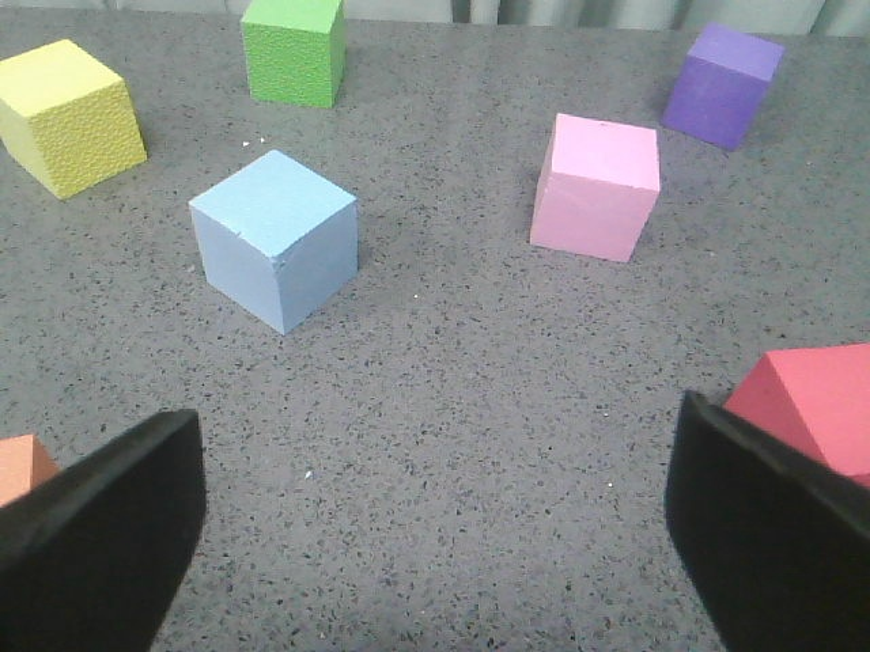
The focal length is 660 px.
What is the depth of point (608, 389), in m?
0.35
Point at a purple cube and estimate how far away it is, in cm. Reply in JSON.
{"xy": [729, 67], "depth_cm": 46.9}
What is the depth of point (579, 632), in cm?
27.4
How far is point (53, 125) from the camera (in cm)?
37.9
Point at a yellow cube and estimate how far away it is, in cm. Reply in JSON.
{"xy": [68, 118], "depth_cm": 38.3}
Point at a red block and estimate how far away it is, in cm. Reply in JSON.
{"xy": [802, 394], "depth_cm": 28.9}
